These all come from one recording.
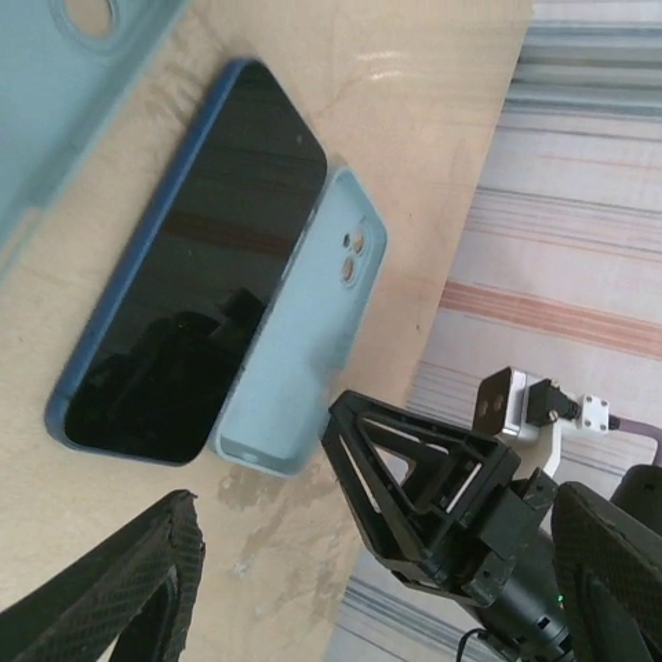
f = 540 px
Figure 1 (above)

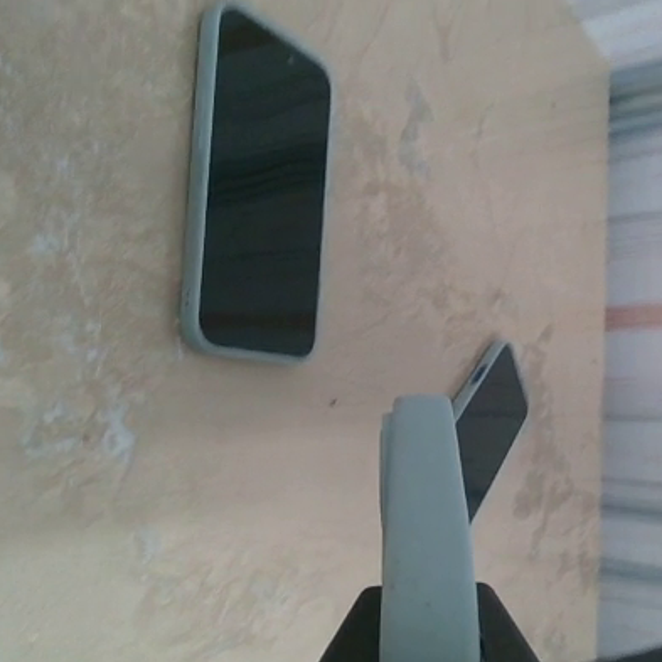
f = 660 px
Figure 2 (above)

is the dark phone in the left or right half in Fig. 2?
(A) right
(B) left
(A) right
